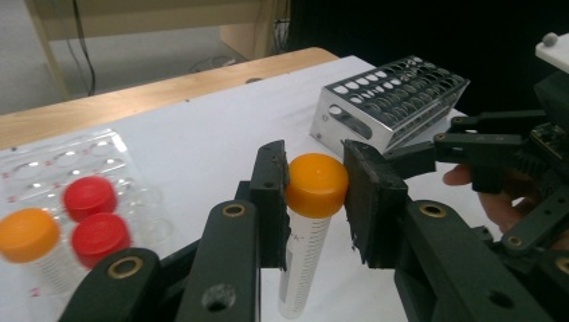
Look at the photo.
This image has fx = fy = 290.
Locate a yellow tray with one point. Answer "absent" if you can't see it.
absent
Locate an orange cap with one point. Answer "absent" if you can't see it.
(318, 183)
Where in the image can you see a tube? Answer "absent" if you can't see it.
(305, 247)
